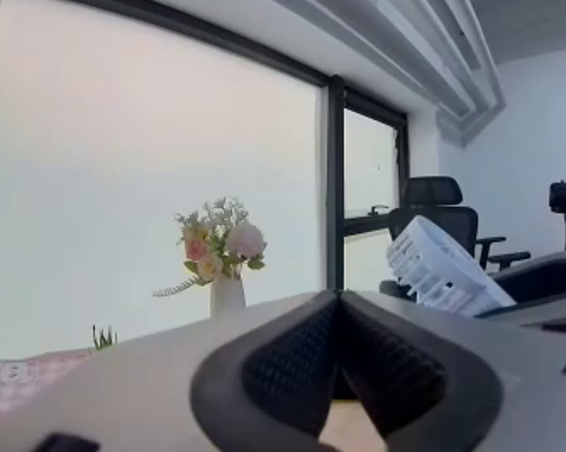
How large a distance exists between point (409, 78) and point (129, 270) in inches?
73.11

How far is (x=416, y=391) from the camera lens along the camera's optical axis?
0.213ft

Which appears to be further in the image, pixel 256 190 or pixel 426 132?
pixel 426 132

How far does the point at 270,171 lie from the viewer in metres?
1.223

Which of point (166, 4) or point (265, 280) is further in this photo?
point (265, 280)

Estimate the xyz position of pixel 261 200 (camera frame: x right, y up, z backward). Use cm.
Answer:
(-10.0, 11.7, -120.9)

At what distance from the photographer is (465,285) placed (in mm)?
133

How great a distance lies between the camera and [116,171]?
33.14 inches

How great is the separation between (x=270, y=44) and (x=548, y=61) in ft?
9.323

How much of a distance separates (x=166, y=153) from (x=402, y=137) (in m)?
1.761

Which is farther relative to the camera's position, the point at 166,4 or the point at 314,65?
the point at 314,65

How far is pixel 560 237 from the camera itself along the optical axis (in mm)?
1626

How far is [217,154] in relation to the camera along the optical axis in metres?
1.055

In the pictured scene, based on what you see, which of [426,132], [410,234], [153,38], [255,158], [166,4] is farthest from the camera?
[426,132]

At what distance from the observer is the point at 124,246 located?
893 millimetres

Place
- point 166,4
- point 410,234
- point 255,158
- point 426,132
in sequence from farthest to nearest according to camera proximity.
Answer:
point 426,132, point 255,158, point 166,4, point 410,234

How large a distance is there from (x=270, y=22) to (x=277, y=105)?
42.0 centimetres

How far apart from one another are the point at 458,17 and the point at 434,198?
1.030 metres

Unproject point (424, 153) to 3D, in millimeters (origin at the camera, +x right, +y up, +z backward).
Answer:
(1127, 556, -1776)

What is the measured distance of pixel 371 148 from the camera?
1.667 m

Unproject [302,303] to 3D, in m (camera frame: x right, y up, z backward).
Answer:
(0.007, -0.033, -0.108)

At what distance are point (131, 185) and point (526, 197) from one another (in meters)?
3.073

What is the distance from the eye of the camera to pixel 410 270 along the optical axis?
152 millimetres
